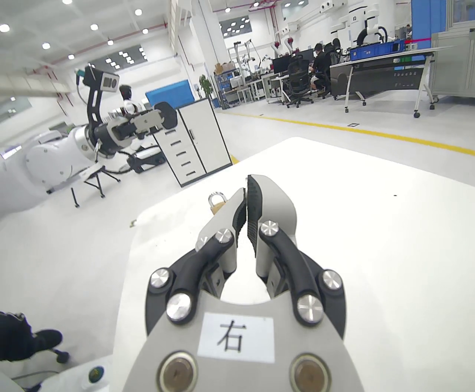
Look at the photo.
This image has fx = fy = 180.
How far away from the viewer does the point at x=340, y=41 sit? A rough figure will do.
=> 3.4 m.
I want the one farther from the camera, the point at x=302, y=240 or the point at x=141, y=75.
=> The point at x=141, y=75.
Now find how far the point at x=302, y=240 is from the point at x=359, y=13. A rough figure will do.
=> 4.5 m.
Not the pixel distance, the real one: how far is the point at x=141, y=75 from the point at x=136, y=69? A rough figure will do.
=> 0.2 m.
What's the range from the camera to the point at x=136, y=69? A rough figure will do.
=> 5.1 m.
what's the real distance the point at x=384, y=133 to the point at x=340, y=41
A rough figure will do.
=> 2.7 m.
What's the range from the camera to the point at x=359, y=13? A rough figure will do.
=> 2.8 m.
